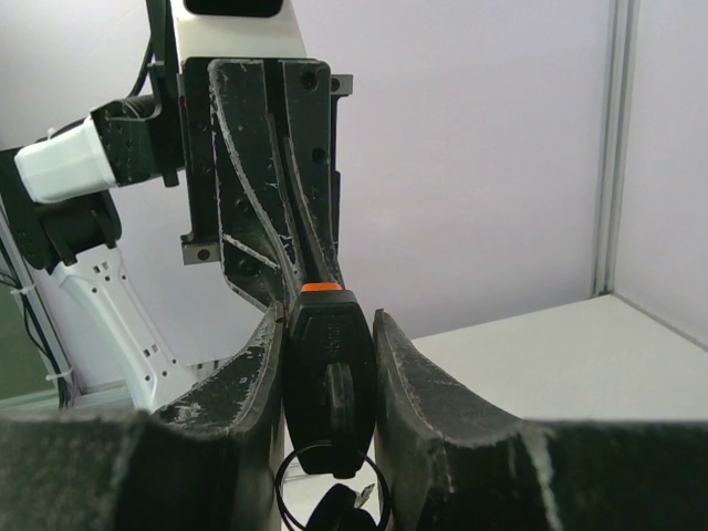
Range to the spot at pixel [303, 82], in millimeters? approx. 196 millimeters
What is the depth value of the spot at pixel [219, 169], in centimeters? approx. 20 centimeters
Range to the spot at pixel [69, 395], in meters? approx. 0.79 meters
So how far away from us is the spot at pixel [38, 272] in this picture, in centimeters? approx. 72 centimeters
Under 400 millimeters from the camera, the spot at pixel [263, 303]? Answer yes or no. yes
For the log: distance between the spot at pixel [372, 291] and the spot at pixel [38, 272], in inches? approx. 22 inches
